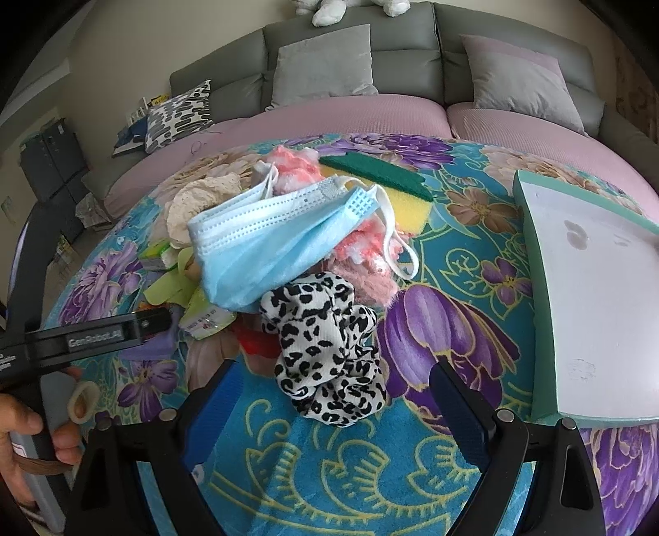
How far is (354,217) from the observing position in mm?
108

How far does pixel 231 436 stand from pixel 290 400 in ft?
0.14

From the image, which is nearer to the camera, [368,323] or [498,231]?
[368,323]

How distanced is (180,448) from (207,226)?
81 mm

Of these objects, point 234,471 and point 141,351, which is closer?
point 234,471

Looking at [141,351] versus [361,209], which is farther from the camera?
[141,351]

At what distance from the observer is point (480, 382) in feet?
0.38

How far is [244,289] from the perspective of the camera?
0.11 meters

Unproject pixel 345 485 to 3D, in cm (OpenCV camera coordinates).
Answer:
(0.6, 9.5, 9.7)

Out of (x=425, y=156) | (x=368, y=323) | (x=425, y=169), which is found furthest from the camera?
(x=425, y=156)

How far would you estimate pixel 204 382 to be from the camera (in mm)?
142

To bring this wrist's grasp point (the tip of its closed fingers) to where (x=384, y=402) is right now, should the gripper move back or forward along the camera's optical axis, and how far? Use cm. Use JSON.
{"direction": "back", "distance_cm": 1.8}

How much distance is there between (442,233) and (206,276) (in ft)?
0.57

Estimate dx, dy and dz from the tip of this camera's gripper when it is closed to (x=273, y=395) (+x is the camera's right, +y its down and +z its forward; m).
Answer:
(-0.036, 0.023, 0.005)

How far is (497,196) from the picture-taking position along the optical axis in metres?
0.21

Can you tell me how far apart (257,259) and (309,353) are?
47 millimetres

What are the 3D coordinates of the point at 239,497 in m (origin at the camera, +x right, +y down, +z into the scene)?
(-0.050, 0.109, 0.094)

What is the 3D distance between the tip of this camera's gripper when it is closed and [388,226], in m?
0.08

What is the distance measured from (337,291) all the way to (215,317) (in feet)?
0.28

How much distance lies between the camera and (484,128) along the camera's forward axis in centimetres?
38.6

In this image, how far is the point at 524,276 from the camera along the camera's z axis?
0.15 meters

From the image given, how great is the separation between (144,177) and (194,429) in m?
1.09

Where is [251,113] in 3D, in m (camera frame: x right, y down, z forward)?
(-0.387, -0.835, 0.933)

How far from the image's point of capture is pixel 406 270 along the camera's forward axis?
17.4cm

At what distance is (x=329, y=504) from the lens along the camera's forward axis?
0.09 metres

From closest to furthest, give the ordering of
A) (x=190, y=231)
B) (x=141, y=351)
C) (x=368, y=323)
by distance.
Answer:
(x=190, y=231)
(x=368, y=323)
(x=141, y=351)

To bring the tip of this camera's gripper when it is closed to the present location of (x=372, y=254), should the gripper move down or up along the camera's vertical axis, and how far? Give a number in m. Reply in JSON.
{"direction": "up", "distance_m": 0.057}
